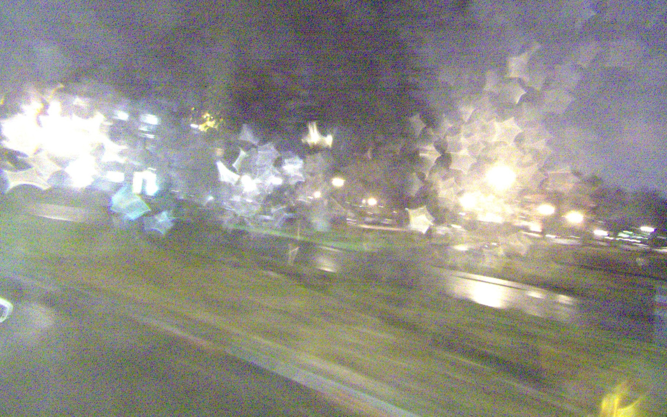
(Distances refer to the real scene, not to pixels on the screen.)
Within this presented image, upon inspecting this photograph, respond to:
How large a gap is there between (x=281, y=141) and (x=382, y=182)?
27.7ft

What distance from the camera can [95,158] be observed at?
151ft

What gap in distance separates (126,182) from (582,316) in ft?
176

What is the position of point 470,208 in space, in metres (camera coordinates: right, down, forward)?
(24.22, -1.64, 61.19)

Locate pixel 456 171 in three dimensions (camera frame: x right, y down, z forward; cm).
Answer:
(2360, -876, 6666)

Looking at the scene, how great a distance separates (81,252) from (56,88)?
5034 centimetres

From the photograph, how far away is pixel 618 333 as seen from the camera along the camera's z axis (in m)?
5.76

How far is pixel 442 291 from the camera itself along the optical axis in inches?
296

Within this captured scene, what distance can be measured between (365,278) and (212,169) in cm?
412

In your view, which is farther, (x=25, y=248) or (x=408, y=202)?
(x=408, y=202)

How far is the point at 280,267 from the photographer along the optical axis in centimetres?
792

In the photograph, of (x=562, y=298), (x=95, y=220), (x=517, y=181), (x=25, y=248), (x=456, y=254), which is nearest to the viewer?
(x=25, y=248)

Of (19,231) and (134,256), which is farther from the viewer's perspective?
(19,231)

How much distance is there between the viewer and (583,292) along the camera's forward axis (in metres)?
9.28

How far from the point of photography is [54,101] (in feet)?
143

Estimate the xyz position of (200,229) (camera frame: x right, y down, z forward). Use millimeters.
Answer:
(-2766, 236, 7052)

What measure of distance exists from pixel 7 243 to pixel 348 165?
812 inches

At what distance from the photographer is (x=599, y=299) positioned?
354 inches

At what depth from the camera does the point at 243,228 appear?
14527 millimetres

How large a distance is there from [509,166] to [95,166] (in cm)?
7923

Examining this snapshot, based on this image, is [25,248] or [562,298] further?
[562,298]

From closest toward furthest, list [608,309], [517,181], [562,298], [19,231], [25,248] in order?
[25,248] < [608,309] < [562,298] < [19,231] < [517,181]

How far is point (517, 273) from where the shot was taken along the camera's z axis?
452 inches
